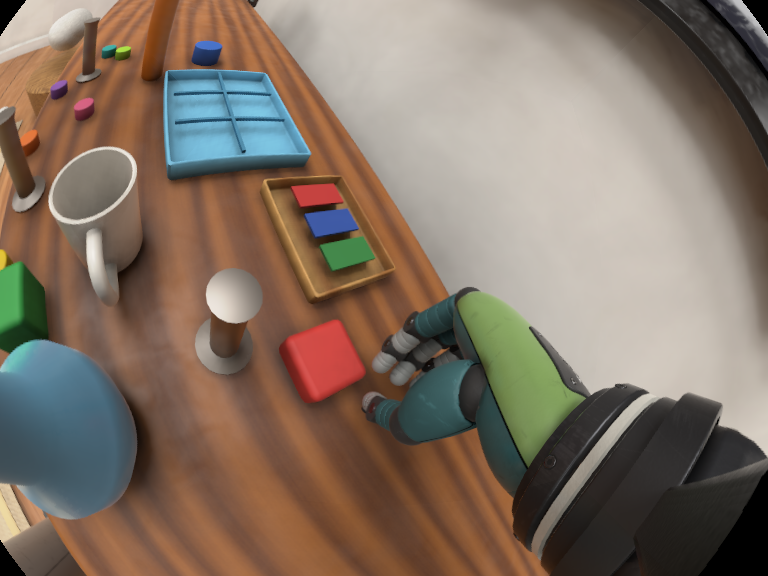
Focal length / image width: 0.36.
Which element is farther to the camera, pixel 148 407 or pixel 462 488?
pixel 462 488

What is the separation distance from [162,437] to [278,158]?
27.4cm

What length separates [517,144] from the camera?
0.448m

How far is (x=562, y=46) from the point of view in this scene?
30.0cm

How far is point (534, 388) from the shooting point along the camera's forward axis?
0.230ft

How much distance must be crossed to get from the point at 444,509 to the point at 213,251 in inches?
12.57

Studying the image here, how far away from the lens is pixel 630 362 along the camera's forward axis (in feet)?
1.265

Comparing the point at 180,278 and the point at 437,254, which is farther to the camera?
the point at 437,254

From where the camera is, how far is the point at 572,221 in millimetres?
422

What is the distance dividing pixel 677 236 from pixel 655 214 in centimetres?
5.9

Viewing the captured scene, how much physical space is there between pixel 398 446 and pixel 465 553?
0.165m

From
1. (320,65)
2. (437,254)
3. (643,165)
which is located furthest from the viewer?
(320,65)

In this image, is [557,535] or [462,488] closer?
[557,535]

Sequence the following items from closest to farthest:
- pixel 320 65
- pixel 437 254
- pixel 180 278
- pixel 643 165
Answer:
pixel 180 278, pixel 643 165, pixel 437 254, pixel 320 65

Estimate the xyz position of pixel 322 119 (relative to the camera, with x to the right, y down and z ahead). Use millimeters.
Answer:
(-95, -260, 365)

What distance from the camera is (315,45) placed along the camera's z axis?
71.7cm

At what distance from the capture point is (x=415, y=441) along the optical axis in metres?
0.114

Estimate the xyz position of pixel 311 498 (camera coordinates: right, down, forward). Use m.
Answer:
(-0.053, 0.155, 0.157)

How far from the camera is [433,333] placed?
0.531 feet

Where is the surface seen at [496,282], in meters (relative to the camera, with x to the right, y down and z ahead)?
(0.246, -0.012, 0.571)

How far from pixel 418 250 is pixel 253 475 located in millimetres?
301

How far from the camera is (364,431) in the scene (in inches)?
8.15
